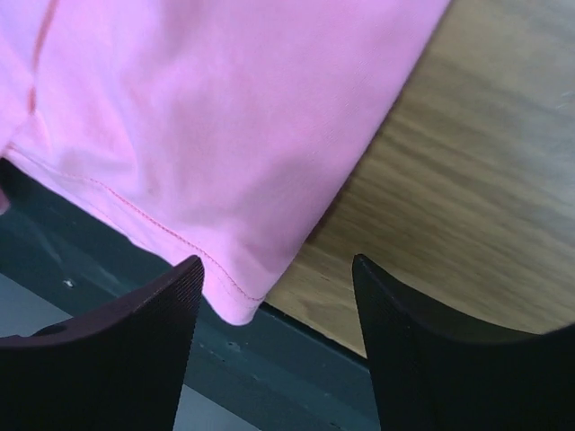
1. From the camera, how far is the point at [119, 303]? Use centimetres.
Estimated at 9.5 centimetres.
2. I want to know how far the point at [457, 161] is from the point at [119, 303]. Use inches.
roughly 4.5 inches
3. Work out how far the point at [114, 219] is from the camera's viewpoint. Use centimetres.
19.2 centimetres or so.
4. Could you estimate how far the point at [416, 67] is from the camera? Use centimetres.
About 10.8 centimetres from the camera.
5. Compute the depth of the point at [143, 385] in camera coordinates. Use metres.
Looks like 0.090 metres.
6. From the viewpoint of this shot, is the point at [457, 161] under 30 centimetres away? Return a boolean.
True
